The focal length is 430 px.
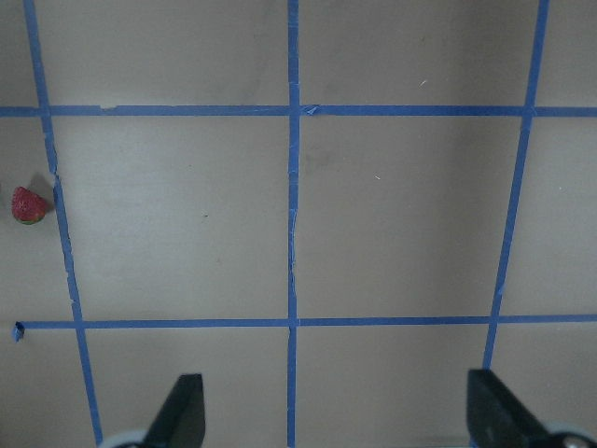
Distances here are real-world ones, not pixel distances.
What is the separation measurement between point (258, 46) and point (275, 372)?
36.0cm

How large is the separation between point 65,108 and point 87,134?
1.19 inches

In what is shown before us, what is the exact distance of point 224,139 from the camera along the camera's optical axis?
432 mm

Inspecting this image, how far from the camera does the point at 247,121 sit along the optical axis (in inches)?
16.83

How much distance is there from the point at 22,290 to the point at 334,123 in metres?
0.38

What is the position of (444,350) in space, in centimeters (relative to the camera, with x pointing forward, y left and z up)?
(51.3, -17.1, -14.8)

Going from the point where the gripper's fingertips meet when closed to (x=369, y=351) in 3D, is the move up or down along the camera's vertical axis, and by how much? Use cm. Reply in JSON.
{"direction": "down", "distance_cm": 9.0}

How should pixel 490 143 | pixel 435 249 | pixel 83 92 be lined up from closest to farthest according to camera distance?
pixel 83 92
pixel 490 143
pixel 435 249

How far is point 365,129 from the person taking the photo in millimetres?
433

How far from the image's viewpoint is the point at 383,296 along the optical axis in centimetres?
48.9

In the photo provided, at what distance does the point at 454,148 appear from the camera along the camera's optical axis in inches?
17.40

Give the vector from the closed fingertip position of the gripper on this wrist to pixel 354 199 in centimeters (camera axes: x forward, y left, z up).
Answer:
(29.4, -4.6, 8.6)

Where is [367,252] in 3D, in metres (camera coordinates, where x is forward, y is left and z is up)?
(0.473, -0.073, -0.029)

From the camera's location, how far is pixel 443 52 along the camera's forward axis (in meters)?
0.41

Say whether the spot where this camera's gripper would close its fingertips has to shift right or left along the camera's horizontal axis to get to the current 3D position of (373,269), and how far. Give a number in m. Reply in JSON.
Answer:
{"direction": "right", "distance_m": 0.069}

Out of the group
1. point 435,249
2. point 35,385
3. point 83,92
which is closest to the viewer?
point 83,92

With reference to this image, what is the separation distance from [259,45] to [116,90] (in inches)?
5.68

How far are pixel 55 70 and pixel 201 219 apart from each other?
0.641 feet

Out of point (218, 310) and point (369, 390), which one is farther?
point (369, 390)

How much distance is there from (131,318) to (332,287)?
0.749 feet

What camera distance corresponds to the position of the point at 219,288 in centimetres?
48.0

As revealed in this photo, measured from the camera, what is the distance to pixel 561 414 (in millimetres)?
546

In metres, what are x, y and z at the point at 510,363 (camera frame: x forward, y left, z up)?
(0.521, -0.254, -0.166)

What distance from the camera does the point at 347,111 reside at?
1.402 ft

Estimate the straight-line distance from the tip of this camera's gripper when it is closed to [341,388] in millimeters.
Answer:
391

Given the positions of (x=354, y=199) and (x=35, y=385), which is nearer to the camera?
(x=354, y=199)
